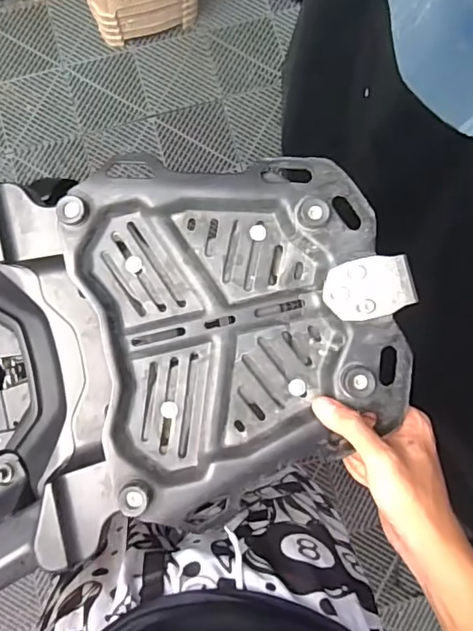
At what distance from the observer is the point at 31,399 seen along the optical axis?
0.479 metres

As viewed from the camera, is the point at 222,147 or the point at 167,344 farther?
the point at 222,147

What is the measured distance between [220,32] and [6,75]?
615 mm

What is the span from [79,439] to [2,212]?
0.669 feet

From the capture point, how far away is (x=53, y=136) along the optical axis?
1.327 m

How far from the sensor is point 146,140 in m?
1.354

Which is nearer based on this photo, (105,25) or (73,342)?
(73,342)

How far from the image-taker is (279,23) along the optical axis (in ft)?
4.561

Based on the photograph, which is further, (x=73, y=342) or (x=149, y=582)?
(x=149, y=582)

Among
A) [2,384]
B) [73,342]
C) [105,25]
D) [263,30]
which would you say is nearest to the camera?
[73,342]

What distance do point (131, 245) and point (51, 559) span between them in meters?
0.255

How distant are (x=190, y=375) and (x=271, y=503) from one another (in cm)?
33.8

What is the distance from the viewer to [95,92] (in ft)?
4.389

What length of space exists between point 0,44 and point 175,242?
1.286 metres

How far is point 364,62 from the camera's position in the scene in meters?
0.833

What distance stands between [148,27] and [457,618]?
139.3 centimetres

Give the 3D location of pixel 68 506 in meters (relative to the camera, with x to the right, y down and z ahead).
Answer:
(-0.137, 0.152, 0.418)

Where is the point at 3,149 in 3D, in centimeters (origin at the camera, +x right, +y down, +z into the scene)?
(-64.1, -45.4, 131.1)

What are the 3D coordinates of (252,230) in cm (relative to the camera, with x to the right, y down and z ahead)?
(1.2, -7.0, 41.8)

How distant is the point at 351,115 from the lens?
0.906 meters

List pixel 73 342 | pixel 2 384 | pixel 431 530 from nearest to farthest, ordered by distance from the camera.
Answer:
pixel 431 530
pixel 73 342
pixel 2 384

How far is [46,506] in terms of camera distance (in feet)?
1.345

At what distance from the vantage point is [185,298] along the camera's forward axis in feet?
1.369
